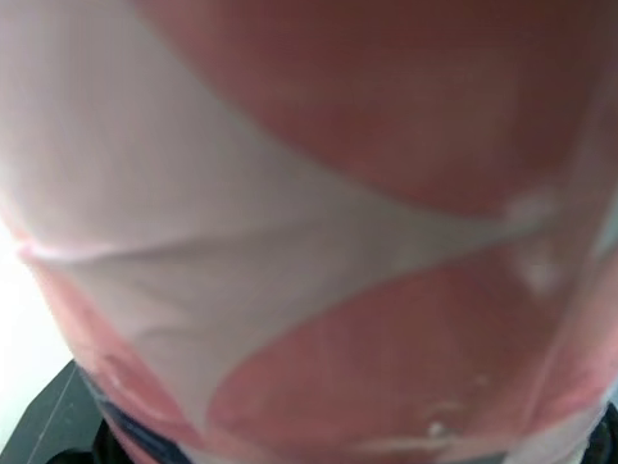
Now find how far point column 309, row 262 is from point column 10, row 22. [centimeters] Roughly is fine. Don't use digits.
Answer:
four centimetres
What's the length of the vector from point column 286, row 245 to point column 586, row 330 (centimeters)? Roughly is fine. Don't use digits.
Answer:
four centimetres
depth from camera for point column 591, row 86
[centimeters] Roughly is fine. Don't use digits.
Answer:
four centimetres
